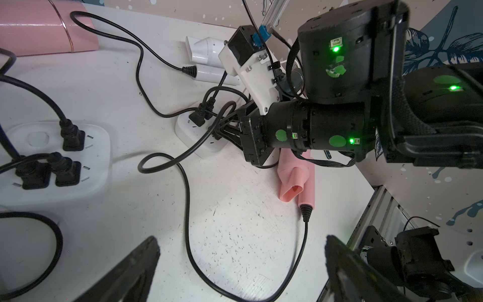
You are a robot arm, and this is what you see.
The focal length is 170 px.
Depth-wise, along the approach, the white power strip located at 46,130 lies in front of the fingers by 12.9 centimeters.
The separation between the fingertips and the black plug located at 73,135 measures 22.7 centimeters.
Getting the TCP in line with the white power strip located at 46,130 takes 23.5 centimeters to the left and 1.3 centimeters up.
